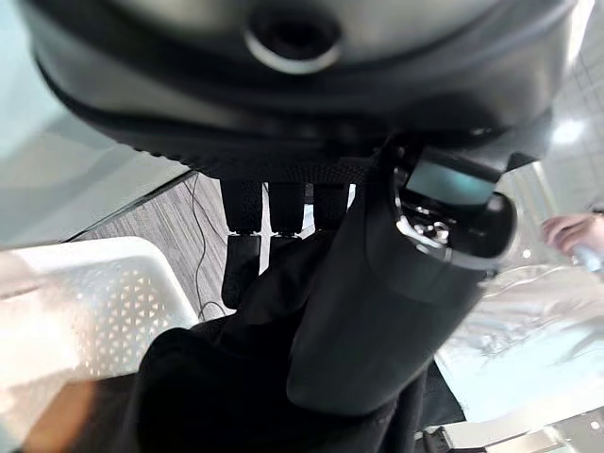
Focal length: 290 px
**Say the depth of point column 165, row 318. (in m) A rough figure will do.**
0.30 m.

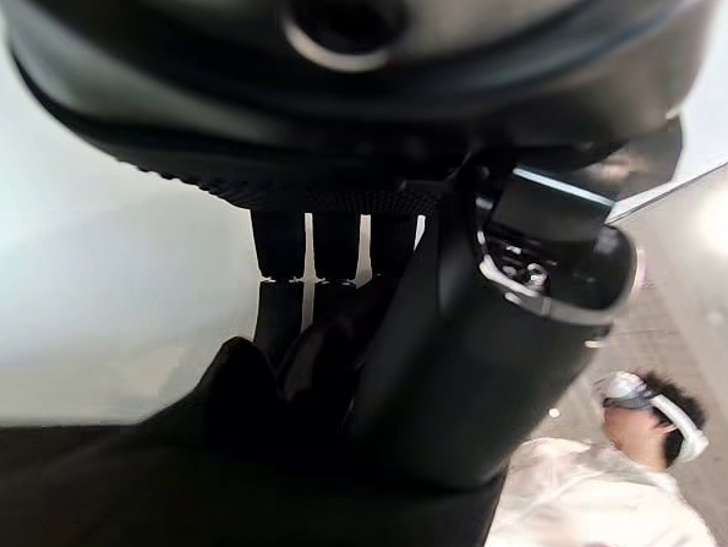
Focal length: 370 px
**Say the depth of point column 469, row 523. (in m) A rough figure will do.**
0.07 m.

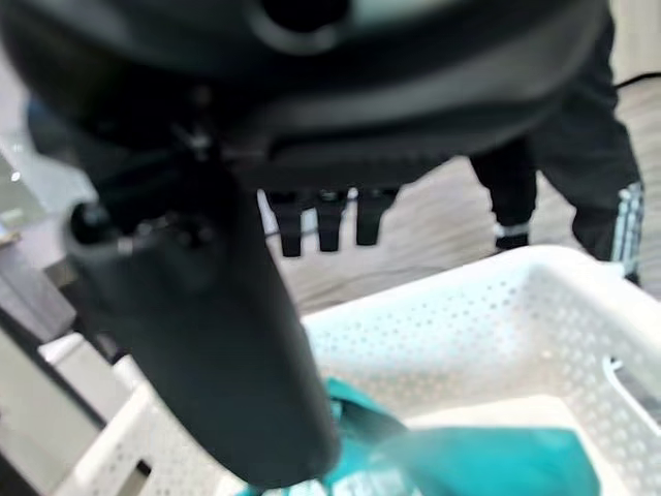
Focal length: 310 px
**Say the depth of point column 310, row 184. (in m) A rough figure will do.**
0.07 m.

